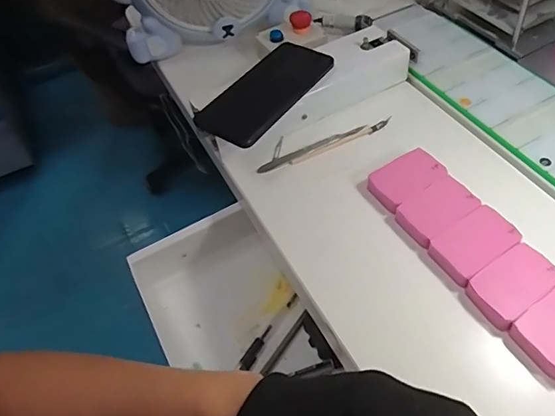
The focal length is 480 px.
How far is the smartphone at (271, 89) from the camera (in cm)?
52.0
